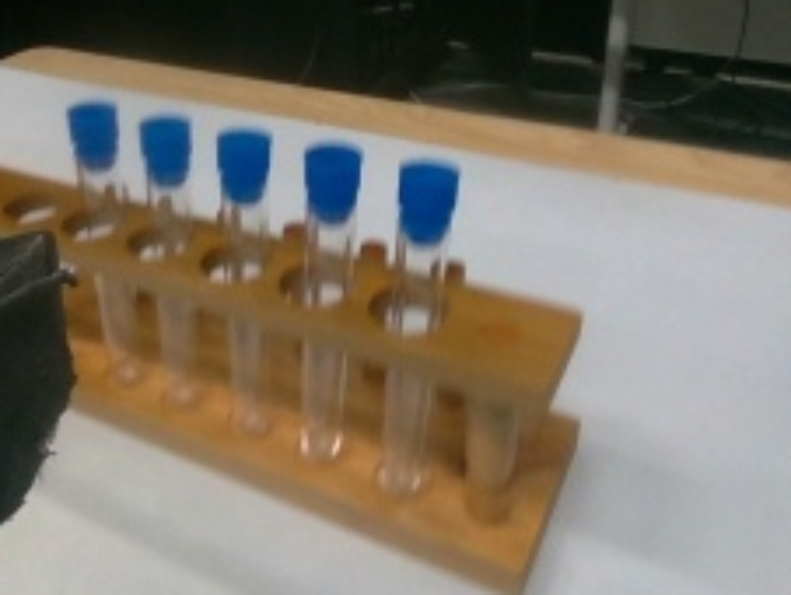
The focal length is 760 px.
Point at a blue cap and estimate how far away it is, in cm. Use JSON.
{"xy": [330, 159], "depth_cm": 20.9}
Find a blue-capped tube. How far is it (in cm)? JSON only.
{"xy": [92, 113], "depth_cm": 24.6}
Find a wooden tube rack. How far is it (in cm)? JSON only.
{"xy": [470, 526], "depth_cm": 23.4}
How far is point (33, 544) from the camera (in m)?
0.254
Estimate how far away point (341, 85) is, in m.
1.787
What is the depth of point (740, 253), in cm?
37.0
